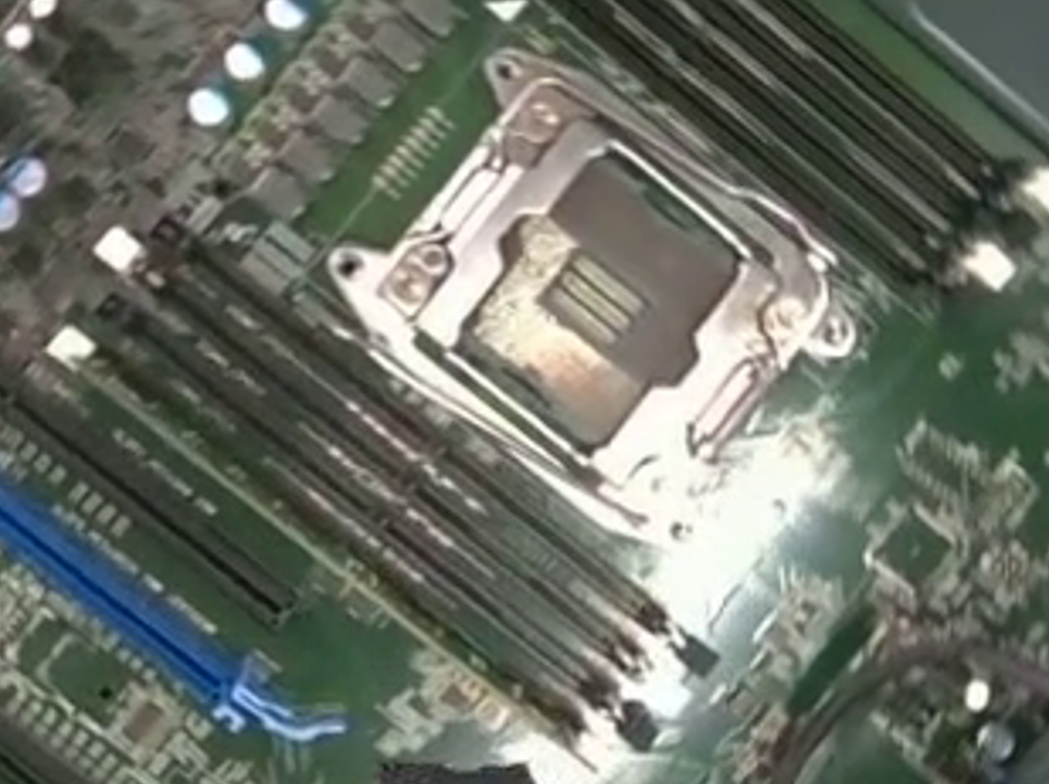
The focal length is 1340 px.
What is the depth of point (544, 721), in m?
0.298
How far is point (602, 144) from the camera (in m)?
0.292
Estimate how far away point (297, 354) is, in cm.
29.5
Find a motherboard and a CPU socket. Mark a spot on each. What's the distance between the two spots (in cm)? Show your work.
Motherboard: pixel (432, 310), depth ~ 29.0 cm
CPU socket: pixel (595, 300), depth ~ 29.8 cm
Difference in the image plane ~ 3.6 cm
Depth difference = 29.8 - 29.0 = 0.8 cm
Straight-line distance = sqrt(difference in the image plane**2 + depth difference**2) = sqrt(3.6**2 + 0.8**2) = 3.7 cm
